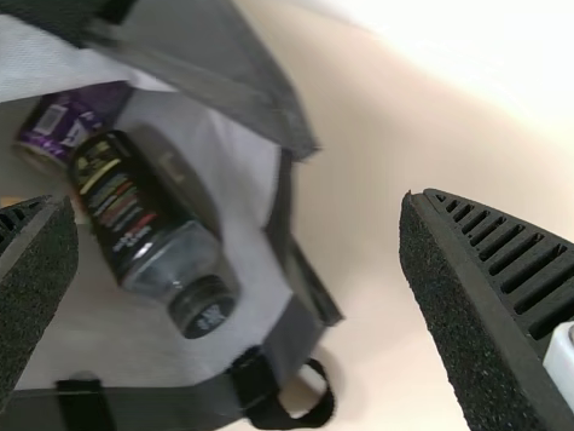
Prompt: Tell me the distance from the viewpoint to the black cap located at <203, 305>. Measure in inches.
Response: 11 in

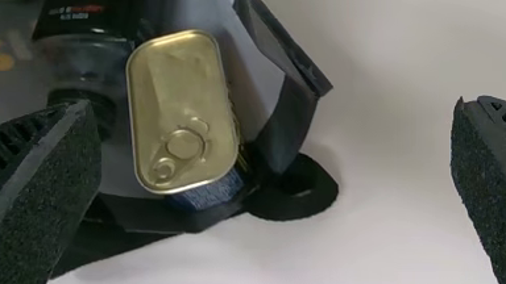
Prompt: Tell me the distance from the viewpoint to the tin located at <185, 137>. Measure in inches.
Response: 11 in

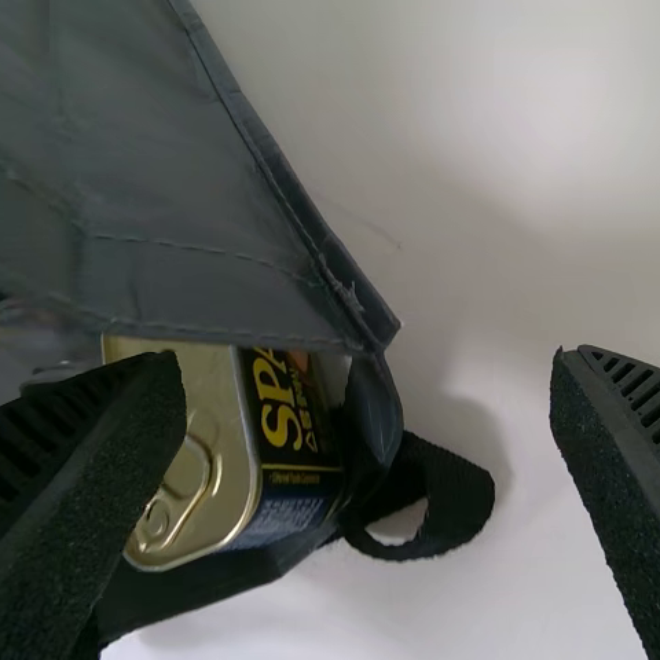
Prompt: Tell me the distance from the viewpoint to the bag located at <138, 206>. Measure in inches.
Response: 5 in

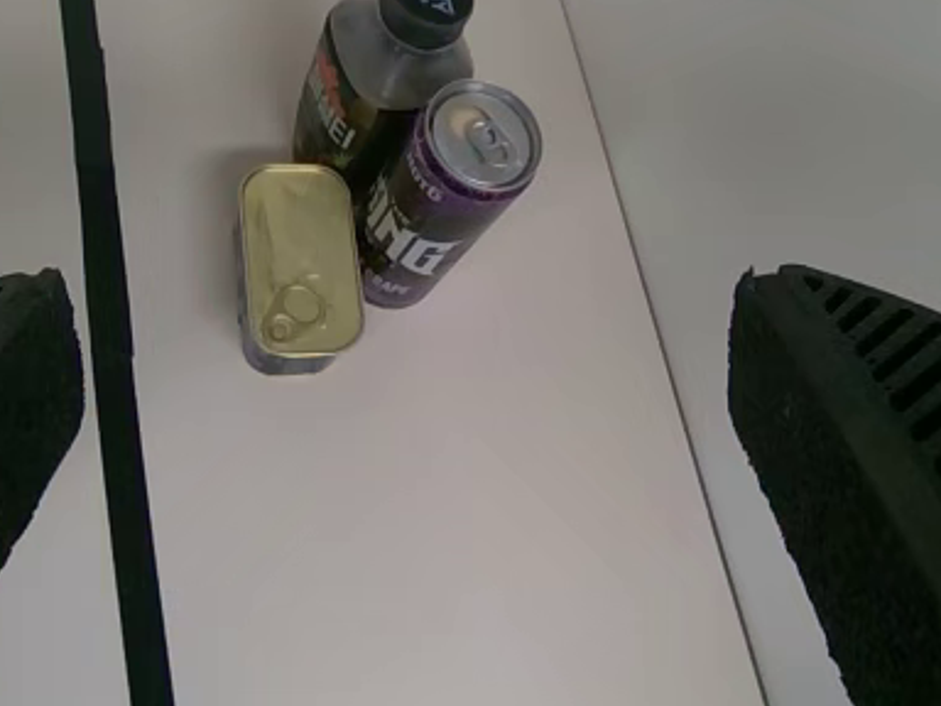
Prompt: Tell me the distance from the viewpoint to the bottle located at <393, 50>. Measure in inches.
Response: 17 in

